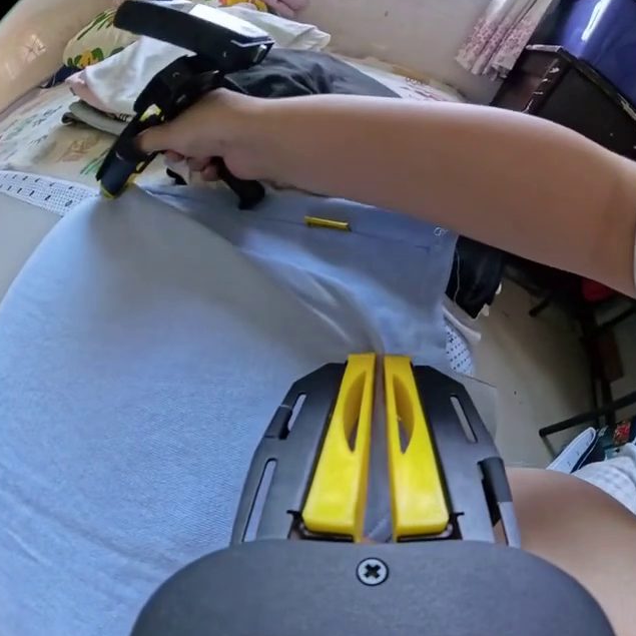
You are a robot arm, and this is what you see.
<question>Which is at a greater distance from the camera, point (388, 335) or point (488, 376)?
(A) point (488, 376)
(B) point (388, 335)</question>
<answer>(A)</answer>
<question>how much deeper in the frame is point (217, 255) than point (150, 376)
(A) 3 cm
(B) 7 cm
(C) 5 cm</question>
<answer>(C)</answer>
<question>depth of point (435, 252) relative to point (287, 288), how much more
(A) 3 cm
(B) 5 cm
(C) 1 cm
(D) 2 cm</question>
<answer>(A)</answer>
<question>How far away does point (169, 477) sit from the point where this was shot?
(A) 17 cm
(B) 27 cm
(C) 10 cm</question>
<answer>(C)</answer>
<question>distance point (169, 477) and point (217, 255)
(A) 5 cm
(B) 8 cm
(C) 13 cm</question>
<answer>(C)</answer>
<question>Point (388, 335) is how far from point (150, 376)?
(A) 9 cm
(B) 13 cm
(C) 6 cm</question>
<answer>(B)</answer>
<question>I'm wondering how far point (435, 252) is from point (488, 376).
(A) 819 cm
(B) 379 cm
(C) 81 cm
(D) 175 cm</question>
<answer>(C)</answer>
